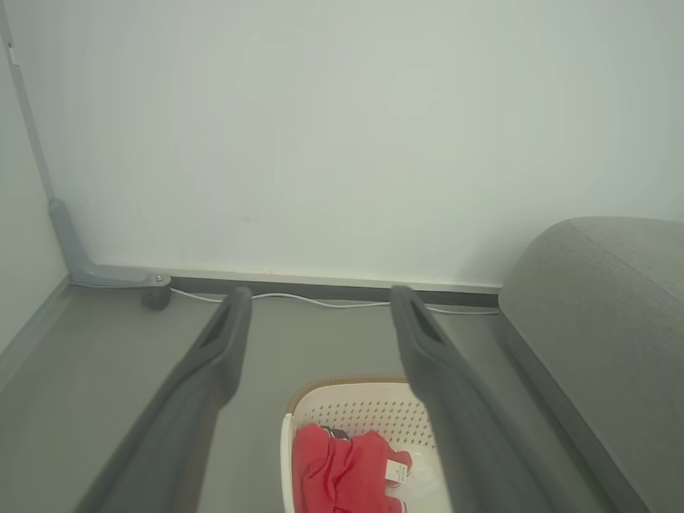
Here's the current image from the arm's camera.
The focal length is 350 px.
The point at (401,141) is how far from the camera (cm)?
71.3

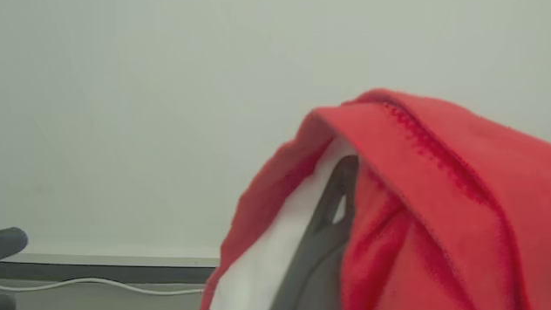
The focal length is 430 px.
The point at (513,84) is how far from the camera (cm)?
68.5

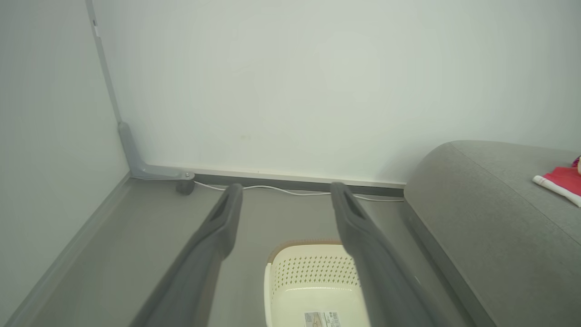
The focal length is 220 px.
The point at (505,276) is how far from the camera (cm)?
42.5

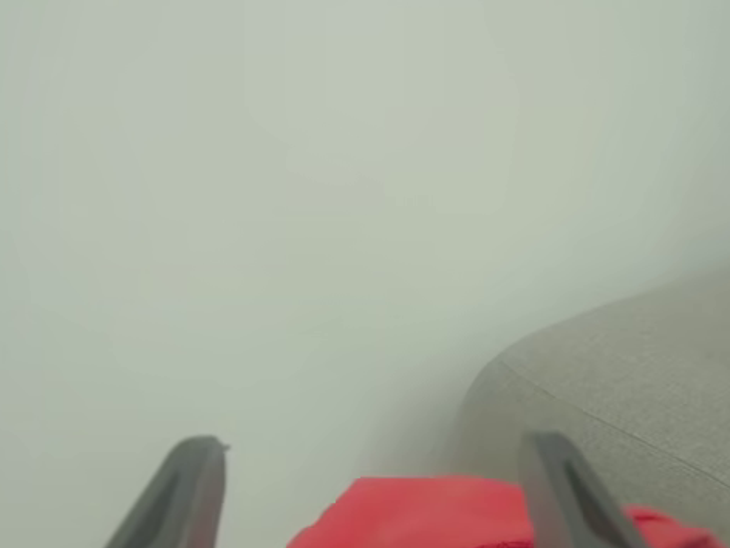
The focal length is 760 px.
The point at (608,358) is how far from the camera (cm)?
62.1

